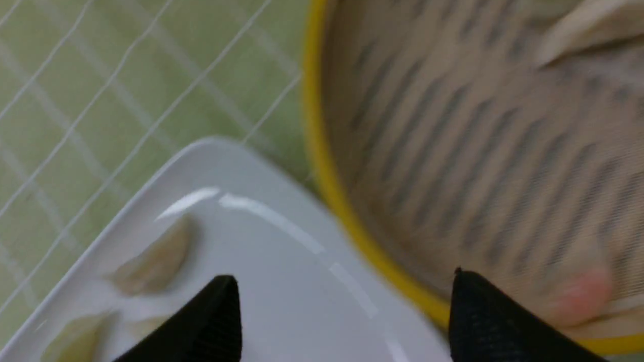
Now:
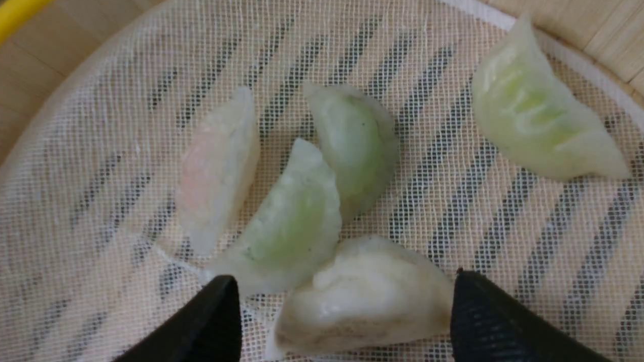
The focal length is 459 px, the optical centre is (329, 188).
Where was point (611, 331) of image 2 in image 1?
out of view
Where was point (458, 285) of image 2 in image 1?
on the gripper
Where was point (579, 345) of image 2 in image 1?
on the gripper
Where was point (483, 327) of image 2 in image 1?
on the gripper
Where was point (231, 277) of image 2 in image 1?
on the gripper
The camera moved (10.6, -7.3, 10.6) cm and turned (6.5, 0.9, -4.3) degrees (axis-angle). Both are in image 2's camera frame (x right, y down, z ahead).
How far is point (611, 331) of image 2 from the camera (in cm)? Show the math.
Same point in image 1: out of view, so can't triangulate
Depth ≈ 12.4 cm
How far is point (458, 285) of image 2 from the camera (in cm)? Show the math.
Same point in image 1: it moves with the camera, so can't triangulate
Depth ≈ 11.1 cm
